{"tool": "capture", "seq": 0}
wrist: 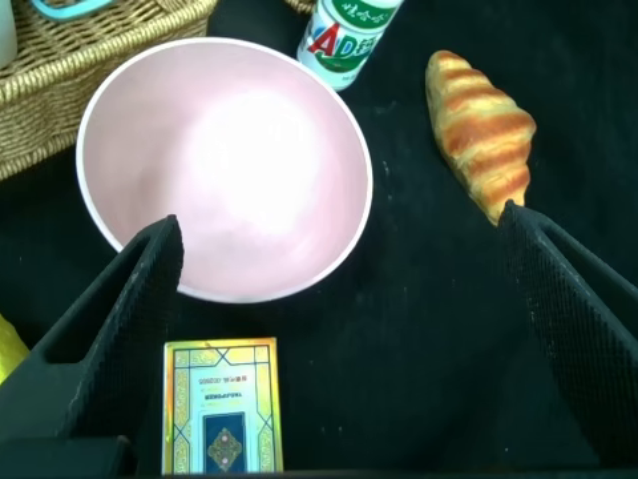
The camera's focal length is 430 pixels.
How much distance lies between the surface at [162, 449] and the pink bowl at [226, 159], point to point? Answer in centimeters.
17.1 cm.
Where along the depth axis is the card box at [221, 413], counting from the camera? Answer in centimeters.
22.2 cm.
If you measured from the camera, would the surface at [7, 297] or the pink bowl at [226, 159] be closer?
The surface at [7, 297].
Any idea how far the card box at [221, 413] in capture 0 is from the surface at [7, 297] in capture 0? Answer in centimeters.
12.9 cm.
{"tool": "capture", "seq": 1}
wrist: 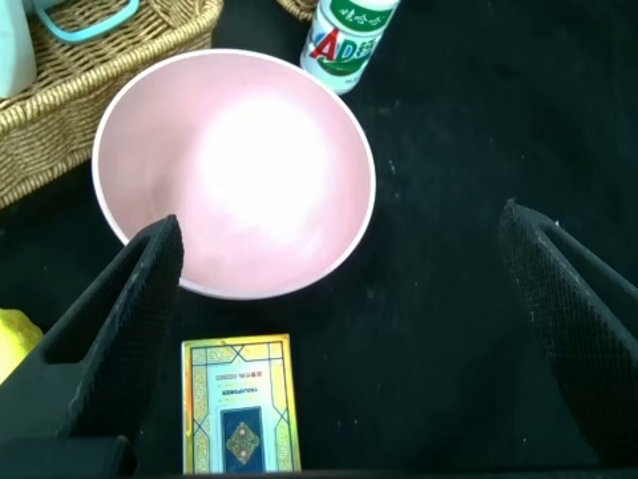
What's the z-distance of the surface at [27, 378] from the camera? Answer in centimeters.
6.9 cm.
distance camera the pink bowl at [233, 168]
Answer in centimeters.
28.8 cm.
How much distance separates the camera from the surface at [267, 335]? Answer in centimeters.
24.8 cm.
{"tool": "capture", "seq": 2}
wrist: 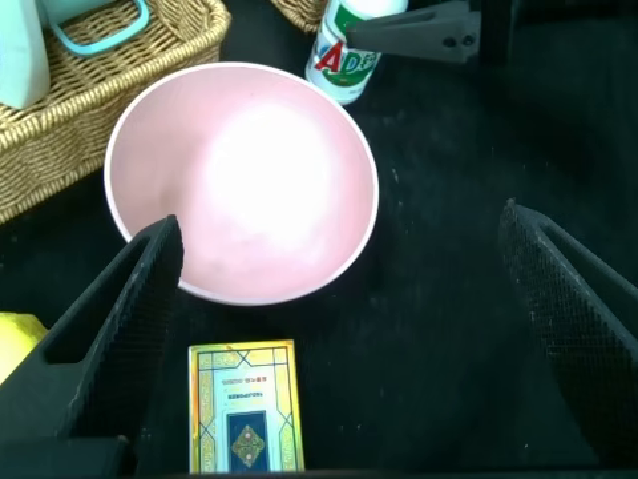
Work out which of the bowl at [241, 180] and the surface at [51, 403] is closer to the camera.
The surface at [51, 403].
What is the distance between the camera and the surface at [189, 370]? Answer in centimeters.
23.9 cm.
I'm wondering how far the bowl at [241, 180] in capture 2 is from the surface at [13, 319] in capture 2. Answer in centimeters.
15.5 cm.
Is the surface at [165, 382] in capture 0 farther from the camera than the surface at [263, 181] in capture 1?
Nope.
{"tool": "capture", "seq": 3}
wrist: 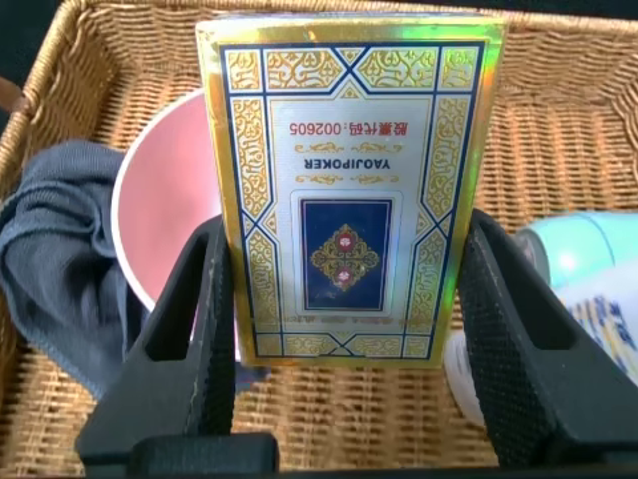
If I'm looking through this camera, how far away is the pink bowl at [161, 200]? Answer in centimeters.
22.0 cm.
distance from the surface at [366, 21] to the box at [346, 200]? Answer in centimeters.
3.5 cm.
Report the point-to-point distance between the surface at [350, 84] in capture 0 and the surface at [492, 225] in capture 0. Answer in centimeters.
16.1 cm.
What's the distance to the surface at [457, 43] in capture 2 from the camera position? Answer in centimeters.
24.2 cm.
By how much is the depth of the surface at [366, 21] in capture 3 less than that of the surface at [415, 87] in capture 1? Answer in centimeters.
30.4 cm.
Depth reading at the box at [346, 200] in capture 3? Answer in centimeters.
9.3 cm.
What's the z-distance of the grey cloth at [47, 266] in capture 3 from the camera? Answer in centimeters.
20.1 cm.
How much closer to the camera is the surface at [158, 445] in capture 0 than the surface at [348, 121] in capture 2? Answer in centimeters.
4.6 cm.
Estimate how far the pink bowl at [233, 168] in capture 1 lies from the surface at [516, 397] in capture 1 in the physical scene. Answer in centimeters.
24.6 cm.
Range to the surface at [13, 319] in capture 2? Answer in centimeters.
19.9 cm.
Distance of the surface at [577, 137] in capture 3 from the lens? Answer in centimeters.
31.0 cm.
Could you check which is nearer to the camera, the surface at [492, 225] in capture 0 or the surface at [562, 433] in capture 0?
The surface at [562, 433] in capture 0.
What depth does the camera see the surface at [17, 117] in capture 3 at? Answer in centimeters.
23.7 cm.
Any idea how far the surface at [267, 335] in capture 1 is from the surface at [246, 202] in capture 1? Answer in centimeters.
9.1 cm.
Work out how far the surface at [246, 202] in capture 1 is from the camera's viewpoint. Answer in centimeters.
28.6 cm.
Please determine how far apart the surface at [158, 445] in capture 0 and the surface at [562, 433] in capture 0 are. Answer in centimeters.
26.6 cm.
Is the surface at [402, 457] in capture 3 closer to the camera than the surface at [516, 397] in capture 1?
Yep.
